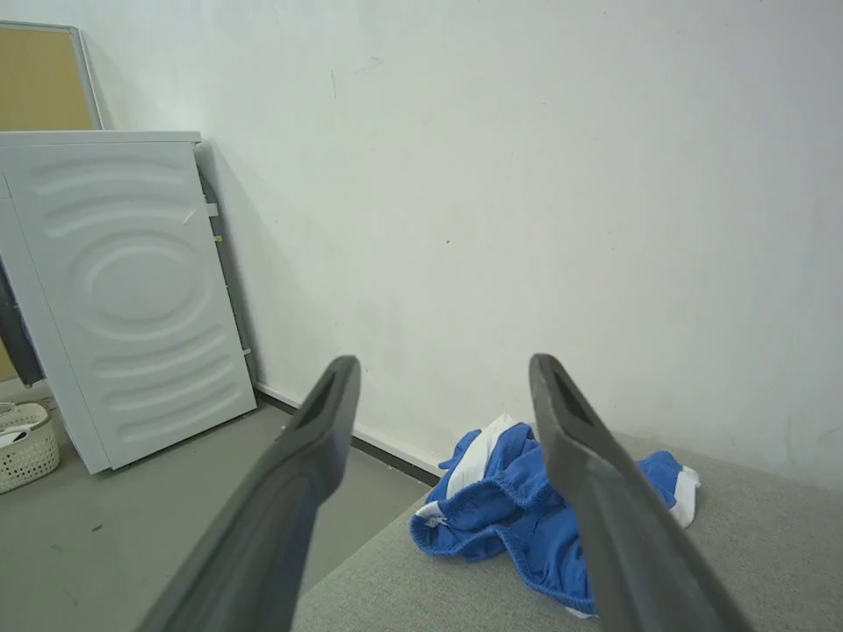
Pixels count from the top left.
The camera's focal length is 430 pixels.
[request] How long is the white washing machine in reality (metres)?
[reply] The estimate for the length of the white washing machine is 0.777 m.
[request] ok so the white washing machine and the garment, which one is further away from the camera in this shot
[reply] In this photo, of the white washing machine and the garment, the more distant one is the white washing machine.
